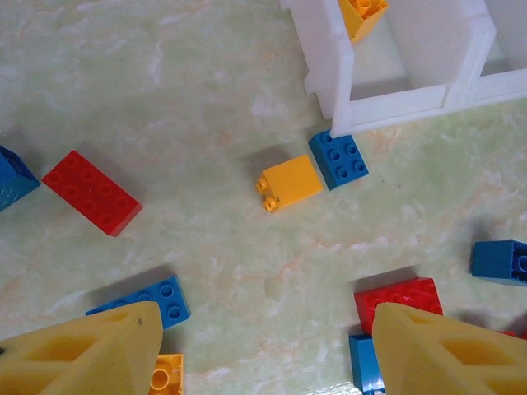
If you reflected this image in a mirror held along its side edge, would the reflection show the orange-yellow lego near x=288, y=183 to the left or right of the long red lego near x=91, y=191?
Left.
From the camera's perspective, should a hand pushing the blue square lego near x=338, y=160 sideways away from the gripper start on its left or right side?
Left.
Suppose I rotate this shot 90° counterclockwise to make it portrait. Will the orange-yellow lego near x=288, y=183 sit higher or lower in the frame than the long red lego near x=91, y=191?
Higher.
